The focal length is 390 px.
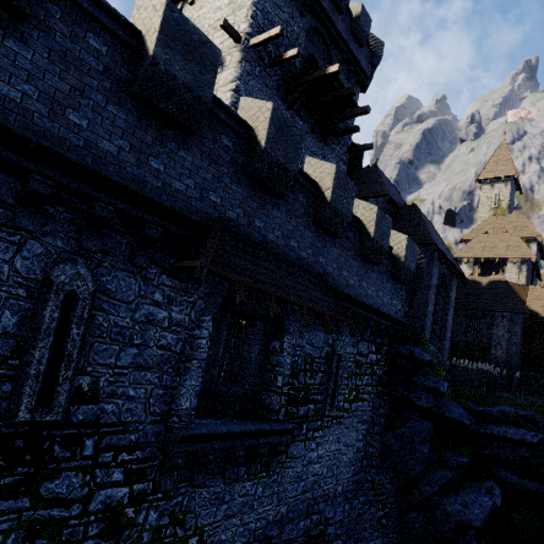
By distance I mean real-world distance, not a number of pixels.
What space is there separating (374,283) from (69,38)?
1175 centimetres

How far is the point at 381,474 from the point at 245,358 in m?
9.85

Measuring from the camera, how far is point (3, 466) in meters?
6.15

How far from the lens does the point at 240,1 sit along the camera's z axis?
1924 cm

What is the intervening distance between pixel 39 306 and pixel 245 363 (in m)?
5.68

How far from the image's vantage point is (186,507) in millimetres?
8765

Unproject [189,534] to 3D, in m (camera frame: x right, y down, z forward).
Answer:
(-1.92, 6.16, 8.81)

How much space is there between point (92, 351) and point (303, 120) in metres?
17.8

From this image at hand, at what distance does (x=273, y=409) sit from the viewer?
10892 millimetres

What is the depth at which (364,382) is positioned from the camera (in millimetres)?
15427

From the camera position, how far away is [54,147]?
252 inches

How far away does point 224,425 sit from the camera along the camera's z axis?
30.2 feet

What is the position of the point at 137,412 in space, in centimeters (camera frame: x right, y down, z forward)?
(-269, 286, 788)

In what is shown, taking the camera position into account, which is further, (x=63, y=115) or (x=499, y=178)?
(x=499, y=178)

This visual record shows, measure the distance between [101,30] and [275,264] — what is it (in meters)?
5.68

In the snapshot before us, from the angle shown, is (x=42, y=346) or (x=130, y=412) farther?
(x=130, y=412)

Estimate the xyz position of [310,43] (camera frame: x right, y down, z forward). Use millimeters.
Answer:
(2173, -12237, 22207)

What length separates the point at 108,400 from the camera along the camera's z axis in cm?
743

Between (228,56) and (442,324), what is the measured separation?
17944 mm

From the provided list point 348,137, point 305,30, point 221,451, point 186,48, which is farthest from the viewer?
point 348,137

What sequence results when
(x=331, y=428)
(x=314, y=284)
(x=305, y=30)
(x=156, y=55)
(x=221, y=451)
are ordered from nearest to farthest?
(x=156, y=55), (x=221, y=451), (x=314, y=284), (x=331, y=428), (x=305, y=30)

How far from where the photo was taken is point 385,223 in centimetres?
1447

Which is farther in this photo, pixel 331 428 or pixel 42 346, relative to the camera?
pixel 331 428
